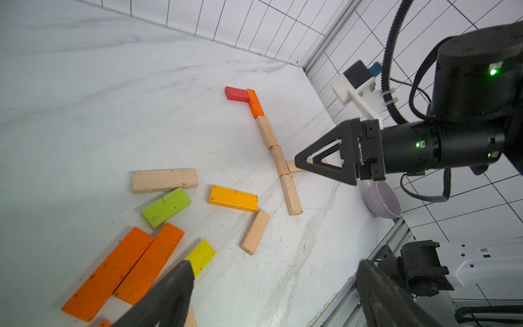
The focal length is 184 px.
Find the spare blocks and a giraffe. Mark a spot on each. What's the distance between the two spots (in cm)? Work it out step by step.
Spare blocks: at (233, 199), depth ≈ 33.1 cm
Giraffe: at (267, 131), depth ≈ 46.9 cm
Gap across the image ≈ 14.9 cm
Depth gap = 46.9 - 33.1 = 13.8 cm
Distance = √(gap across the image² + depth gap²) = √(14.9² + 13.8²) = 20.3 cm
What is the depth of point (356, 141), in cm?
19.5
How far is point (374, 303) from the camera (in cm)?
7.8
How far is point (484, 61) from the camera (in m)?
0.144
